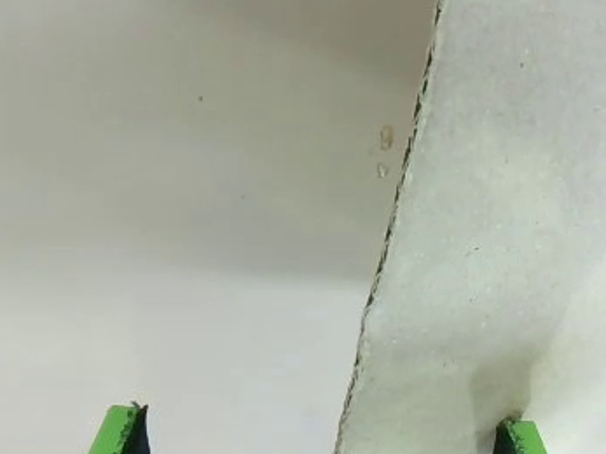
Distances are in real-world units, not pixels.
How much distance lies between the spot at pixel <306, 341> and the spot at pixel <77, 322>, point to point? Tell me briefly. Just about 4.3 in.
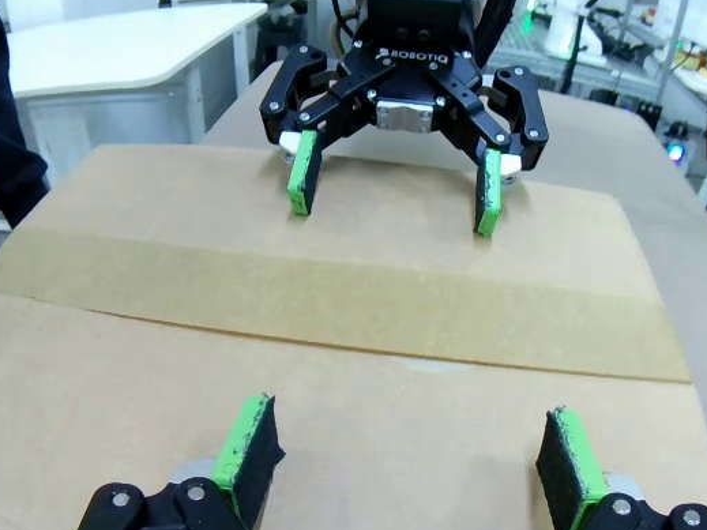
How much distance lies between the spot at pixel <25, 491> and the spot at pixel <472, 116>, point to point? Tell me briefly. Just about 9.8 in.
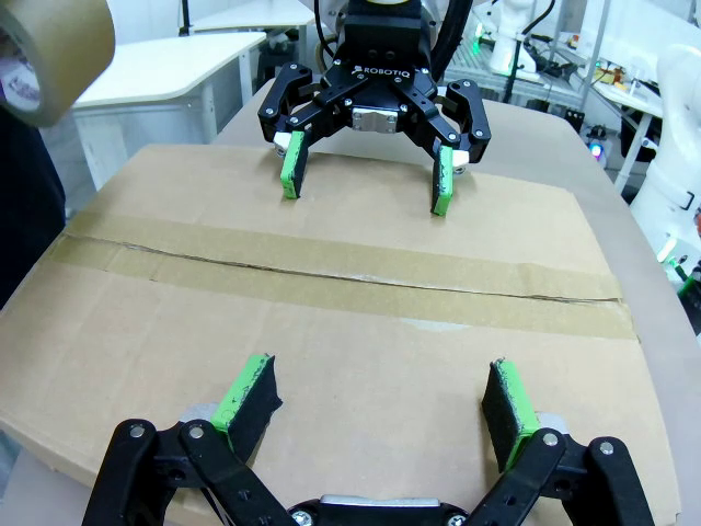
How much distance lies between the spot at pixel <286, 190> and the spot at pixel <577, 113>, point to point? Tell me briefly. Just about 63.3 in.
